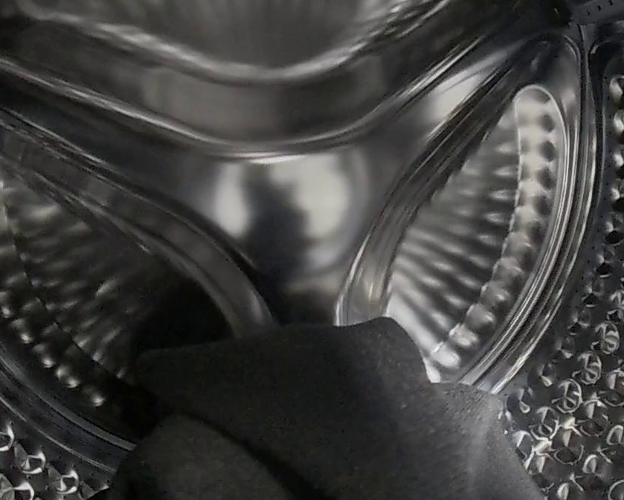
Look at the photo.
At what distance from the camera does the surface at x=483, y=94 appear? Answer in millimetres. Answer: The surface at x=483, y=94 sits about 227 millimetres away.
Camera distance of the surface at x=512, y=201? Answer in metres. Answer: The depth is 0.286 metres.
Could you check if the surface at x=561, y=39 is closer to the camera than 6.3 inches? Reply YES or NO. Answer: NO
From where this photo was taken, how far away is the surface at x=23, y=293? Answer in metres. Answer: Depth: 0.226 metres.
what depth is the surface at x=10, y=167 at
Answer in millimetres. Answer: It's roughly 197 millimetres from the lens.
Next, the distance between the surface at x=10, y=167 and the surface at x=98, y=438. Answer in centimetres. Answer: It comes to 20.3 centimetres.
